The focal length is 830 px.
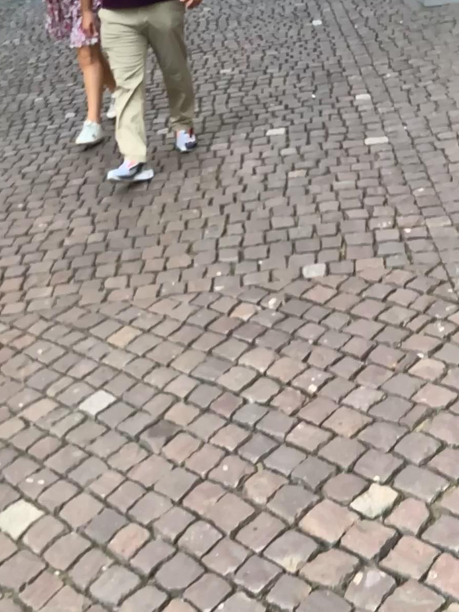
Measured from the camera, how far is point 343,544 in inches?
75.1

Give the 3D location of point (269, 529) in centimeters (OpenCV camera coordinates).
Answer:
(9, 53, 199)

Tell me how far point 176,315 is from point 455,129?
1.93 m

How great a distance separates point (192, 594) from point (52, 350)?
49.5 inches

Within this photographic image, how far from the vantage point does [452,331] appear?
8.48ft

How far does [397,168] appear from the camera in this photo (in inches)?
150

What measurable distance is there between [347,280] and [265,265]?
0.35m

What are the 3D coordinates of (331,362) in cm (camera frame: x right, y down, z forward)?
(31, 17, 254)

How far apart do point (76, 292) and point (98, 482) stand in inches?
45.8

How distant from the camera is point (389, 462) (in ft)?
6.93

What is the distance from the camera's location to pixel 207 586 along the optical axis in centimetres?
187

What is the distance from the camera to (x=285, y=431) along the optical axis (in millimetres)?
2295

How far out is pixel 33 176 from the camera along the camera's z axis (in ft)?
14.9

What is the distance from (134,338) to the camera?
9.39 feet

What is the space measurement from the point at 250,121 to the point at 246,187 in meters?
0.87

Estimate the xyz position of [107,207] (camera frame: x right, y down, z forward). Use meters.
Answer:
(-0.59, -0.48, 3.97)

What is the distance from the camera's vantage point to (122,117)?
4591 millimetres
